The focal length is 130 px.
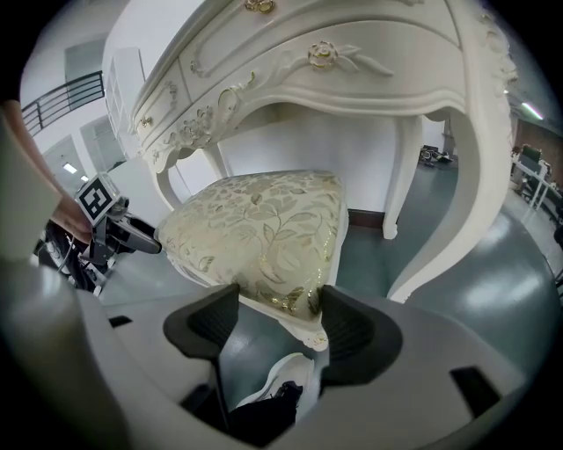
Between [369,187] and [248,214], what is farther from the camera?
[369,187]

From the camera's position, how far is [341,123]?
1.324 ft

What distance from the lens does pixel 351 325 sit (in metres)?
0.053

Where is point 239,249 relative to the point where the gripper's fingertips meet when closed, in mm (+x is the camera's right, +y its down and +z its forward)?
(-28, -31, 5)

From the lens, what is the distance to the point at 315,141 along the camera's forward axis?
0.493 metres

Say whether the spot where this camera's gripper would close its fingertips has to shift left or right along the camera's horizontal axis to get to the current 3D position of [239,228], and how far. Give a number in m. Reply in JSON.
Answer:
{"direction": "left", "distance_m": 0.031}

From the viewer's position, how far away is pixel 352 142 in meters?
0.431

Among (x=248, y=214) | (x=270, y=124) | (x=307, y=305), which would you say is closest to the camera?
(x=307, y=305)

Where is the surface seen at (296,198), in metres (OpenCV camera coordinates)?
(0.017, -0.026, 0.132)

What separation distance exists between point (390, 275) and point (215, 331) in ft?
1.947

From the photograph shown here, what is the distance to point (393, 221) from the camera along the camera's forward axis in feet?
1.462

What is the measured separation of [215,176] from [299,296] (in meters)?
0.899

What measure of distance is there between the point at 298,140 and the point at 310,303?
611 mm

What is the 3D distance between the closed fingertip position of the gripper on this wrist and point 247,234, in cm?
5.0

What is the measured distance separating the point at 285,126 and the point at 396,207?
0.559 meters

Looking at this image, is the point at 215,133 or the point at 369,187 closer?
the point at 215,133

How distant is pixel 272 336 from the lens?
38.9 cm

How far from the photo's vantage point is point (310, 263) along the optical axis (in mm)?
93

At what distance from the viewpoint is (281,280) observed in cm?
9.0

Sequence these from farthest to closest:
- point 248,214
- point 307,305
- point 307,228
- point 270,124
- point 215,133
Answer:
point 270,124 > point 215,133 > point 248,214 > point 307,228 > point 307,305

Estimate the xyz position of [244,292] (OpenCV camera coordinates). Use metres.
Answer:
(-0.027, 0.053, 0.094)

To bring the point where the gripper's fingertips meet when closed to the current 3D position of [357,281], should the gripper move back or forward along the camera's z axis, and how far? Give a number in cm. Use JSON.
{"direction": "forward", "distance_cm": 33.5}

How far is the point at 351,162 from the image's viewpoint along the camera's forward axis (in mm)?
480

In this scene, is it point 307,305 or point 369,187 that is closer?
point 307,305

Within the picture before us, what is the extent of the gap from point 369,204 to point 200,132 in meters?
0.671

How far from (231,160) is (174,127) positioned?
1.850 ft

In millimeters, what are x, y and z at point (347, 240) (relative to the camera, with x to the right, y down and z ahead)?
(324, 80, 594)
